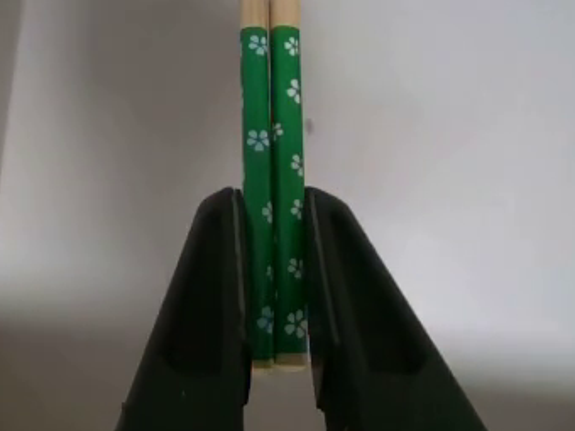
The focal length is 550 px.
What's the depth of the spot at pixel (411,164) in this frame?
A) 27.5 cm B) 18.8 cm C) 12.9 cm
A
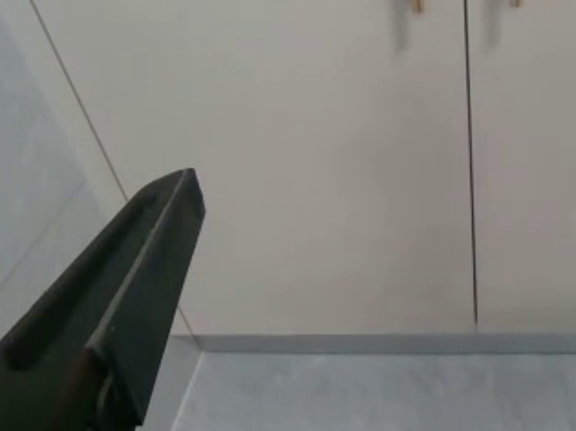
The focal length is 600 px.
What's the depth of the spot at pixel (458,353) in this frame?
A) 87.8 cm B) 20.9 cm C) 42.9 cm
A
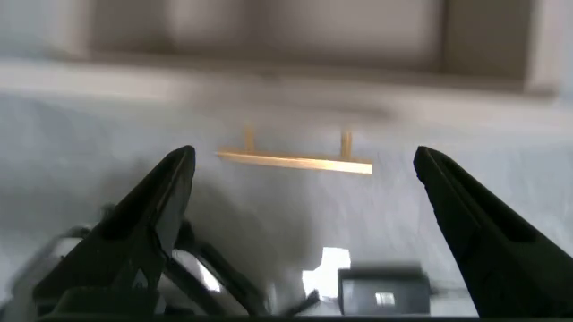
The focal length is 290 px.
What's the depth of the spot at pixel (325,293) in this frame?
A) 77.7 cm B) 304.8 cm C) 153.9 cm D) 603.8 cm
A
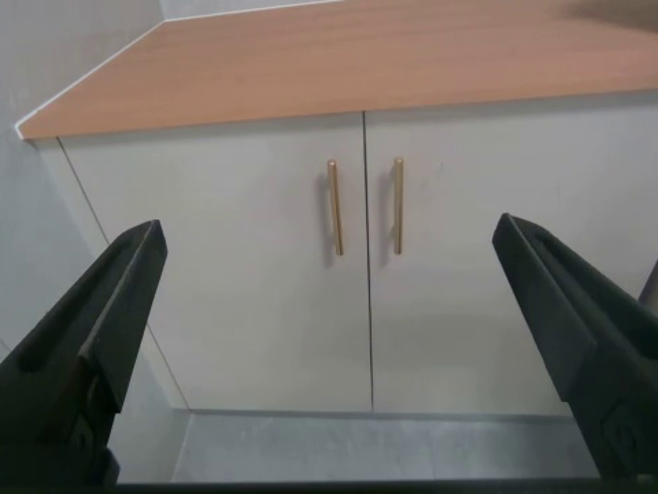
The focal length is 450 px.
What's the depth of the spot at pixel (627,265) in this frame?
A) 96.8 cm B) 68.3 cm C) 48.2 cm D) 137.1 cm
B
